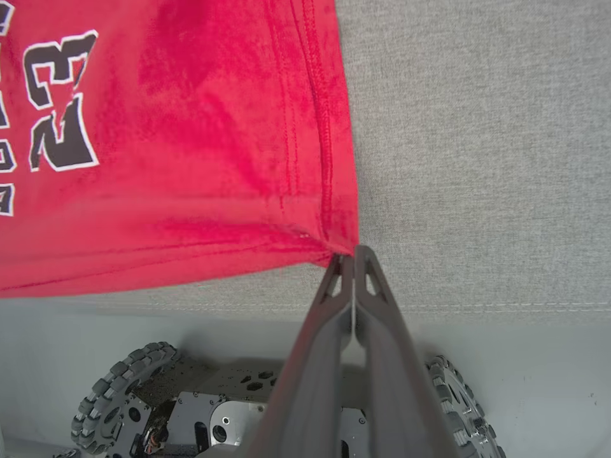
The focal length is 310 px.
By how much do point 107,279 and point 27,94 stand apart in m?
0.14

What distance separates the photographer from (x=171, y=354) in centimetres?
24.7

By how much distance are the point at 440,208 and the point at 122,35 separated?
0.691 ft

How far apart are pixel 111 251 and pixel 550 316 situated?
0.28 metres

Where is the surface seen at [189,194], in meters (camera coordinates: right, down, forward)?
(-0.069, -0.021, 0.198)

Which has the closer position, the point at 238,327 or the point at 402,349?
the point at 402,349

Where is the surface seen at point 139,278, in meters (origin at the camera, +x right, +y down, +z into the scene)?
(-0.110, 0.033, 0.221)

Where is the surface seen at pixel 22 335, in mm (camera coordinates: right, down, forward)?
(-272, 103, 320)

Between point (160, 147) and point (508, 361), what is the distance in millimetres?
250

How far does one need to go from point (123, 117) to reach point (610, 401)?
33.9 cm

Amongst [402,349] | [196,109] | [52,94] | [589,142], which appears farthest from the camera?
[52,94]

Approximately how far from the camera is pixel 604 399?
0.526 feet

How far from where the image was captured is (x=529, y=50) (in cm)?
13.7

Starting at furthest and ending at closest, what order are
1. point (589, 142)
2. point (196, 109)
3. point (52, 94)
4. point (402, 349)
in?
point (52, 94) → point (196, 109) → point (589, 142) → point (402, 349)

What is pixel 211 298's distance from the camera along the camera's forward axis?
22.8 centimetres

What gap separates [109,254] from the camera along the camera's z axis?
0.739ft

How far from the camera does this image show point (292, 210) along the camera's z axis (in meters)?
0.18

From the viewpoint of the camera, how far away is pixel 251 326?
23.0 cm

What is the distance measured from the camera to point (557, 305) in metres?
0.16

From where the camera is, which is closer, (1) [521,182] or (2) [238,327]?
(1) [521,182]

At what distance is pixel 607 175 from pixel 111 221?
287 mm

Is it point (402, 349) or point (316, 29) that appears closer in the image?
point (402, 349)

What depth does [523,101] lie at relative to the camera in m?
0.14
